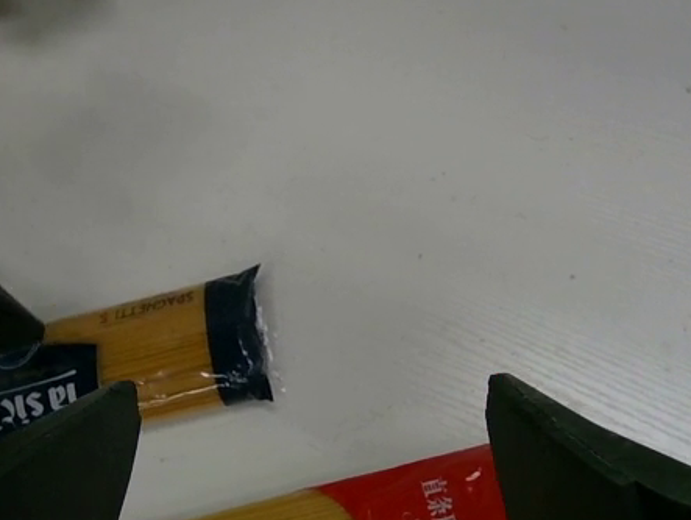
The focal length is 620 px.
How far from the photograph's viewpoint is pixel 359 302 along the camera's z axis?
0.363m

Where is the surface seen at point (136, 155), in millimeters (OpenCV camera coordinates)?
(-147, -73, 437)

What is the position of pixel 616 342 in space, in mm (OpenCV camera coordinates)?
(147, 45, 333)

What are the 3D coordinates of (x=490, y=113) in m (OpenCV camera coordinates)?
(0.095, -0.096, 0.415)

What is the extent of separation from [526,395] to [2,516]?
0.095 m

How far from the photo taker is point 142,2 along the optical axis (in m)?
0.509

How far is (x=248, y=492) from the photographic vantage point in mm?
319

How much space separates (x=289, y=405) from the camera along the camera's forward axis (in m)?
0.340

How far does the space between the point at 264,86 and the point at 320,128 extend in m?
0.059

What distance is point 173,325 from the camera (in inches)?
13.34

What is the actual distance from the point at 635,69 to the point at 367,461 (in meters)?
0.307

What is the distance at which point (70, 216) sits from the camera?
0.420 metres

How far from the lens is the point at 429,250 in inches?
14.71

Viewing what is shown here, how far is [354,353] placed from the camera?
1.145ft

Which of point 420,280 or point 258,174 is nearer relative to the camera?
point 420,280

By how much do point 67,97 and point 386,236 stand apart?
27.5 cm

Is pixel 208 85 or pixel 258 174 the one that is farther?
pixel 208 85

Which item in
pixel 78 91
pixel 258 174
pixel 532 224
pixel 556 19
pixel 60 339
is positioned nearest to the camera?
pixel 60 339

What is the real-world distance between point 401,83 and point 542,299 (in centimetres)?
18.2

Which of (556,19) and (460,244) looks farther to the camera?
(556,19)

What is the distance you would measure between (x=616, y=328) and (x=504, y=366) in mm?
65

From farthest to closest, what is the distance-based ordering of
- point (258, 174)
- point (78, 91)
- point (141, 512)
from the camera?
point (78, 91), point (258, 174), point (141, 512)

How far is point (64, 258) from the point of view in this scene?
0.405 m
